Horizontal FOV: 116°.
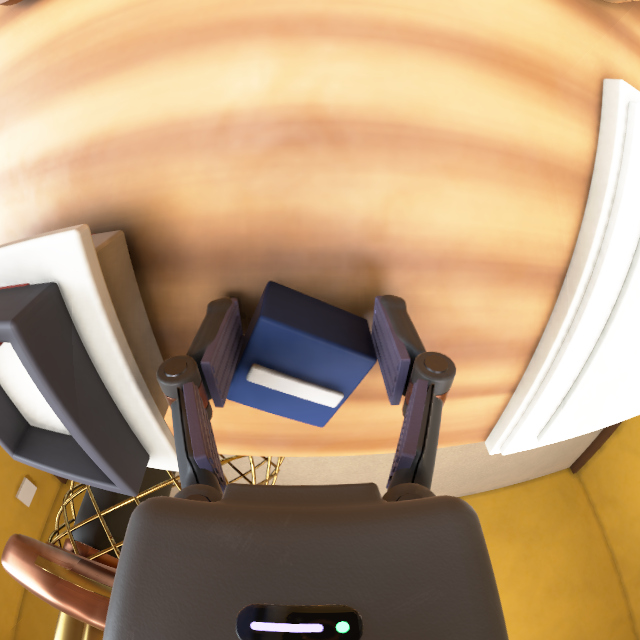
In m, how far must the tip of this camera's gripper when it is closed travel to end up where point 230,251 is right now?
0.05

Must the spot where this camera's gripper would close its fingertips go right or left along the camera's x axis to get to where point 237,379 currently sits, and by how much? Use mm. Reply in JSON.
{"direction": "left", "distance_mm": 31}

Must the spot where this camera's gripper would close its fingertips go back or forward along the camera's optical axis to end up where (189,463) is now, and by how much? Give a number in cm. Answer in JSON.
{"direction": "back", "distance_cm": 6.4}

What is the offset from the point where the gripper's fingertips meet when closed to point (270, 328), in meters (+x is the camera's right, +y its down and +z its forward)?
(-0.013, -0.002, -0.015)

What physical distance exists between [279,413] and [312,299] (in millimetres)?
58

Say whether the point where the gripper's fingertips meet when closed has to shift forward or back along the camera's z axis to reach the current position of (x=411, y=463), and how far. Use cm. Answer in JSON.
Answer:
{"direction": "back", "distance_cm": 6.2}

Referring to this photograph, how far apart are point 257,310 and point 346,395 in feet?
0.19

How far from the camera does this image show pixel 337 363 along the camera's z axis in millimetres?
133

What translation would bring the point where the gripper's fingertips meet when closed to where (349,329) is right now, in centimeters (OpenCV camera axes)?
(1.9, -0.1, 0.5)

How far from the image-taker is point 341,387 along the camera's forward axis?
14.1cm

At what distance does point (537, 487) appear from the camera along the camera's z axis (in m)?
2.05

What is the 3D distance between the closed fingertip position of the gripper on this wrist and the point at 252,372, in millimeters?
29

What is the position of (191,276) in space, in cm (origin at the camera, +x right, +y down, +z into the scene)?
(-6.2, -2.1, 14.3)

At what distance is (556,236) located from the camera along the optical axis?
132mm

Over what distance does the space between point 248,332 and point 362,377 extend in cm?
5.5

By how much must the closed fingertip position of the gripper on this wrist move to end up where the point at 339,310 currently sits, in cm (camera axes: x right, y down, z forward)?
(1.5, -1.0, 1.5)

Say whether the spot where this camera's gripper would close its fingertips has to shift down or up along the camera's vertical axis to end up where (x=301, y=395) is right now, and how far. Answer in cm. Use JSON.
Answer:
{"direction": "down", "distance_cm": 2.8}

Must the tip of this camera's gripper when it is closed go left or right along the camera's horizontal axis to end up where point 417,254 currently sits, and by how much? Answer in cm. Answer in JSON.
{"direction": "right", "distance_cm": 5.1}

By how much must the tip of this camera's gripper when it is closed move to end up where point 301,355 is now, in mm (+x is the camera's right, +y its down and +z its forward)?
(-2, 9, -7)

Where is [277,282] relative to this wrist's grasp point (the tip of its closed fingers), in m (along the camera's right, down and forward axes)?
(-0.014, -0.023, 0.011)
